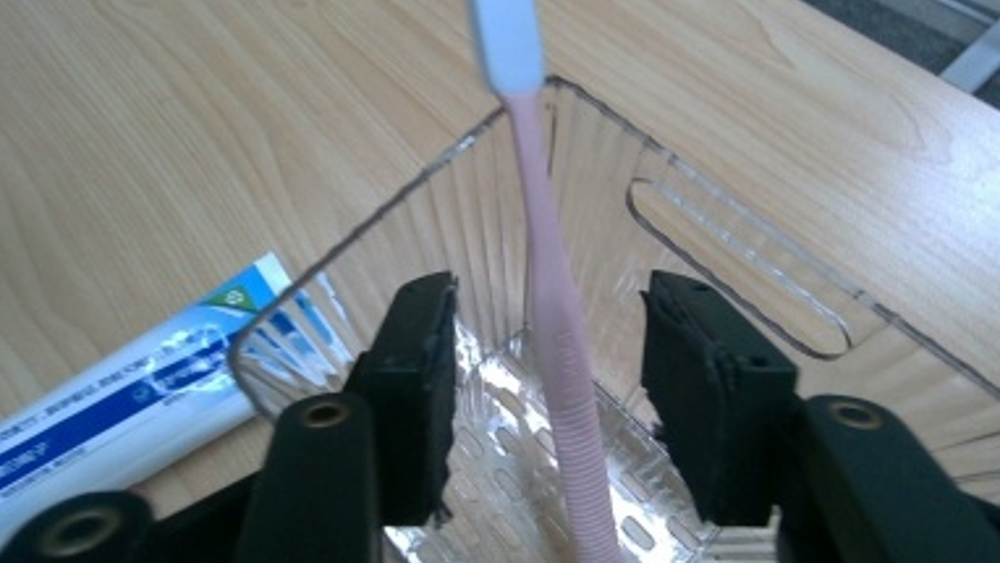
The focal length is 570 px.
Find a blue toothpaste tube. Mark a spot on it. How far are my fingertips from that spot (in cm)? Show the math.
Where the fingertips would meet: pixel (546, 318), depth ≈ 11.2 cm
Blue toothpaste tube: pixel (153, 401), depth ≈ 18.8 cm
Ahead = object depth − fingertip depth = 18.8 − 11.2 = 7.6 cm
Right of the fingertips ≈ -12.4 cm
Down from the fingertips ≈ 3.2 cm
Total distance = √(ahead² + right² + down²) = √(7.6² + (-12.4)² + 3.2²) = 14.9 cm
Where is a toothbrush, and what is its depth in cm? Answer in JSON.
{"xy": [511, 69], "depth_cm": 11.5}
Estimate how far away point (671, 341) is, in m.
0.09
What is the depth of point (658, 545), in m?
0.18
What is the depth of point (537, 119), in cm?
12.5
